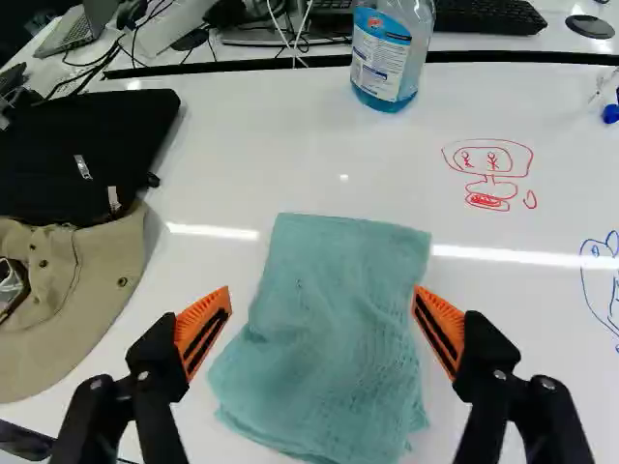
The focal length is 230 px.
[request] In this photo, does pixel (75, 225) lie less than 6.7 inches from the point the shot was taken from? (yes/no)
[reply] No.
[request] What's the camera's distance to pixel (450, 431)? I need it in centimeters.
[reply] 19.6 centimeters.
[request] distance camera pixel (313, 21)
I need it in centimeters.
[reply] 44.8 centimeters.
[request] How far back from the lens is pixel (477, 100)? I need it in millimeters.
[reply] 359 millimeters.
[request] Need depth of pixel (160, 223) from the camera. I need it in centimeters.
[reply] 31.8 centimeters.
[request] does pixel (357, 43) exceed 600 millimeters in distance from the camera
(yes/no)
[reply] No.
